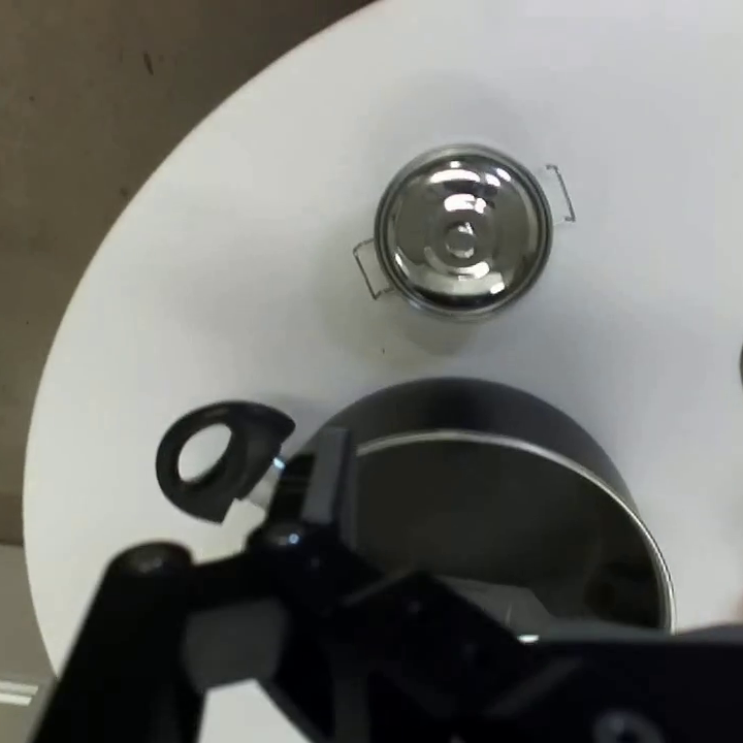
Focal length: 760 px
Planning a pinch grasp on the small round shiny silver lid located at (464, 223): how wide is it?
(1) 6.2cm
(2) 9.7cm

2

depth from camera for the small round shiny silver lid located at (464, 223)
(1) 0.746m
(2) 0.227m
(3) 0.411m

3

